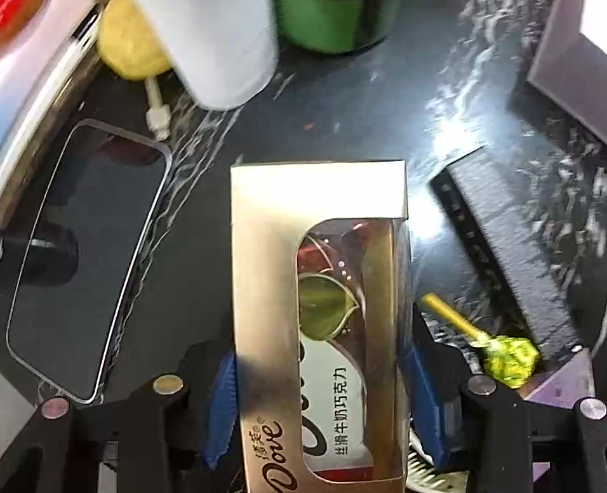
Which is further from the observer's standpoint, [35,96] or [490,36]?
[490,36]

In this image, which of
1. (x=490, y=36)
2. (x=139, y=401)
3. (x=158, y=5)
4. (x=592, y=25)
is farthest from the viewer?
(x=490, y=36)

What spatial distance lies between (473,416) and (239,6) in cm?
14.8

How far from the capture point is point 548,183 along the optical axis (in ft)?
0.612

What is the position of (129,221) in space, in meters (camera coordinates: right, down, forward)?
(-0.088, -0.011, 0.183)

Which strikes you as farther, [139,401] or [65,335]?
[65,335]

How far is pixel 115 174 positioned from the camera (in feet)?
0.604

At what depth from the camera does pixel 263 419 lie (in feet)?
0.301

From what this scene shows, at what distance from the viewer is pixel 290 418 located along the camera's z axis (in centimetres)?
9.1

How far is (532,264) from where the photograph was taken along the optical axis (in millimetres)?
165

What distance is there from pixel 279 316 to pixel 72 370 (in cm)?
15.9

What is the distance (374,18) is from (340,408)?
16.8cm

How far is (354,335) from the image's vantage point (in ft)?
0.300

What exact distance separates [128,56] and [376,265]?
15.7cm

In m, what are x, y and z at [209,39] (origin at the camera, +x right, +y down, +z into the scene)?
(-0.037, -0.078, 0.131)

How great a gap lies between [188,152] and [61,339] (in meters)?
0.125

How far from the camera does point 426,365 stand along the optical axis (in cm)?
8.7

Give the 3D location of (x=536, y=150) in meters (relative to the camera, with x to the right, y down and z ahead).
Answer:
(0.132, -0.052, 0.188)

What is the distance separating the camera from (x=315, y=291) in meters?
0.091

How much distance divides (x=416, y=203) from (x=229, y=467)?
0.166m

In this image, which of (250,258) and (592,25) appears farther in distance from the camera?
(592,25)

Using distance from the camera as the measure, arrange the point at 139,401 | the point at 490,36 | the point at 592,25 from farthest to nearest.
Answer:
the point at 490,36 → the point at 592,25 → the point at 139,401

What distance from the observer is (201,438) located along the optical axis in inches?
2.72
